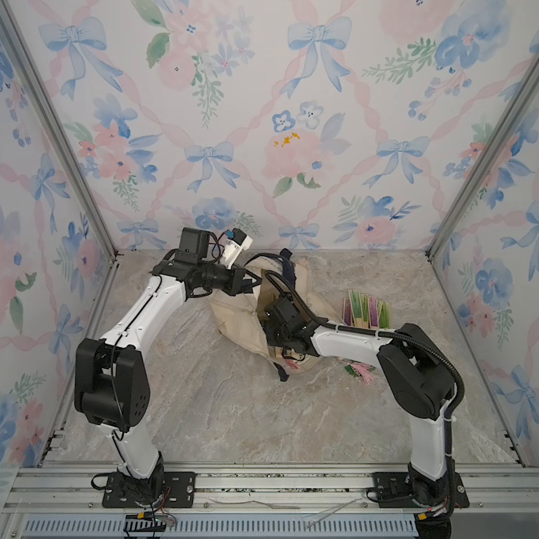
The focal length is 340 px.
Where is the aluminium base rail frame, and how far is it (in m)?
(234, 501), 0.751 m
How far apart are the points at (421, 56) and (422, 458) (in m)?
0.893
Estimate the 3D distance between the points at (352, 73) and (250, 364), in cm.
79.9
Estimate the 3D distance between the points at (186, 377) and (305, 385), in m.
0.331
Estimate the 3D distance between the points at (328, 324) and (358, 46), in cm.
65.8
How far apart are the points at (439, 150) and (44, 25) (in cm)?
104.3
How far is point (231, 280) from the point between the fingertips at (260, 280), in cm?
10.6
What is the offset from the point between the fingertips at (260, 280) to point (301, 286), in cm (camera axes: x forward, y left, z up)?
7.5, -11.2, -1.4
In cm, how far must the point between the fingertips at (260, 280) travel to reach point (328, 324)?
21.4
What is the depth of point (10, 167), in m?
0.759
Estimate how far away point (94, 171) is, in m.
1.023
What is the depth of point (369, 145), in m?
0.967
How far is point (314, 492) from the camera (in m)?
0.771
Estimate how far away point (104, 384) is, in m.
0.506
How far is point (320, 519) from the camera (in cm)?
72.6
